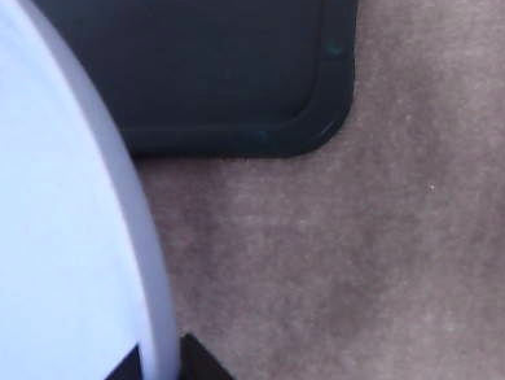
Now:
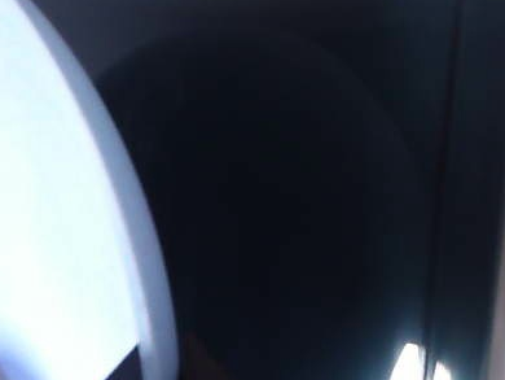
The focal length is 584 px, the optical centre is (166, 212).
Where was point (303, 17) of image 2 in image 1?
out of view
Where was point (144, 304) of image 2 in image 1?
moved
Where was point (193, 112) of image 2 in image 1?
out of view
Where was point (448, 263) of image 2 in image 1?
out of view
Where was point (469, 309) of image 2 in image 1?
[346, 13]
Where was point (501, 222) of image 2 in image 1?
out of view
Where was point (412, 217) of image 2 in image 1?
out of view
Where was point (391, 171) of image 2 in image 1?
out of view
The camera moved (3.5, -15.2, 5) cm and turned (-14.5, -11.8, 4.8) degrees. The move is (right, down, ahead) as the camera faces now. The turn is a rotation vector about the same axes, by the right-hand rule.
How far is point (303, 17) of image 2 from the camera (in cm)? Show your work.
Same point in image 1: out of view, so can't triangulate
Depth by eye ≈ 14.4 cm
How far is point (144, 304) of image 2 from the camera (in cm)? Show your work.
Same point in image 1: it moved, so can't triangulate
Depth by eye ≈ 9.2 cm
